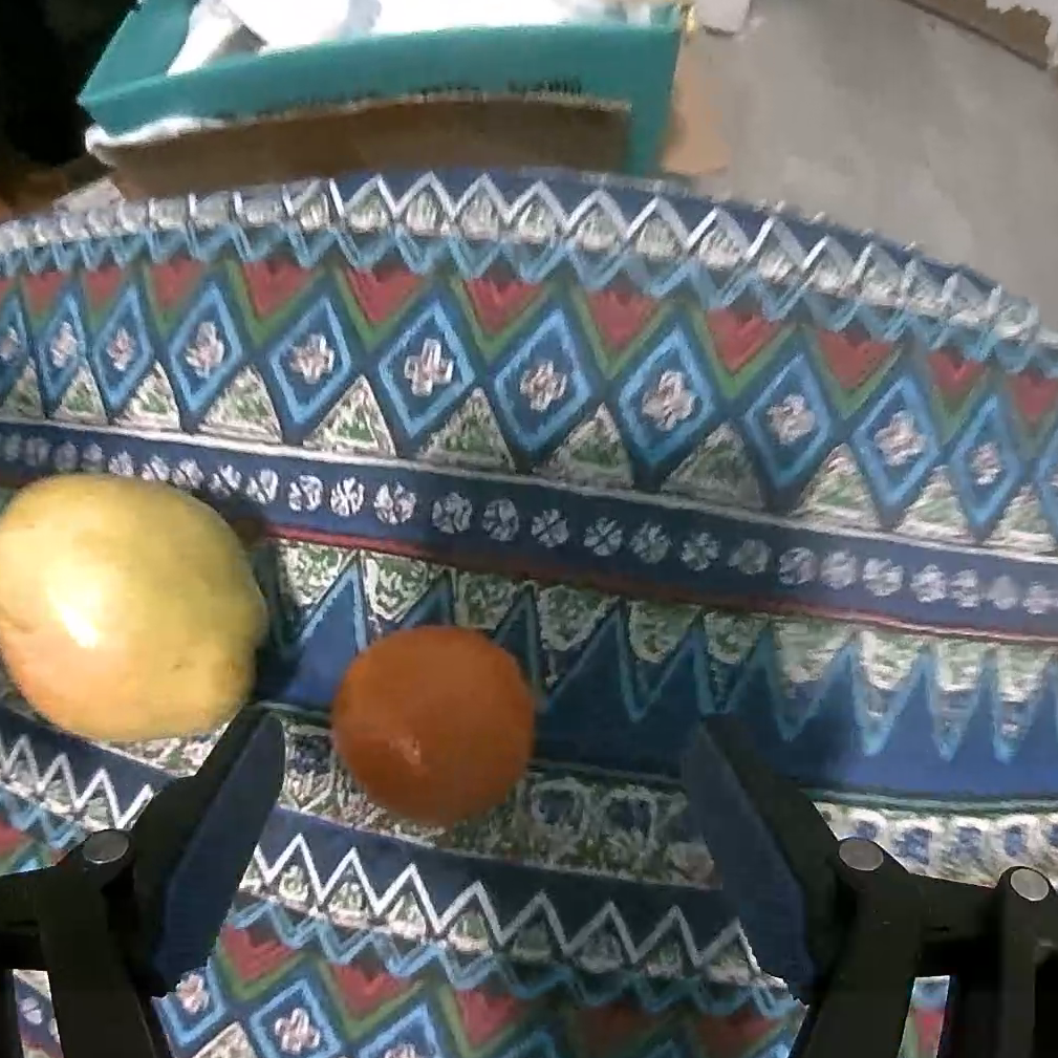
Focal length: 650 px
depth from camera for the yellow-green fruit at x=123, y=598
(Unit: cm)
13.1 cm
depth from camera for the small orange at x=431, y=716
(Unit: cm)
13.2 cm
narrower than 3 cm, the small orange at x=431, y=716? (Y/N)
N
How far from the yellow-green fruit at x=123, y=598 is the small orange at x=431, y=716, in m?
0.074 m
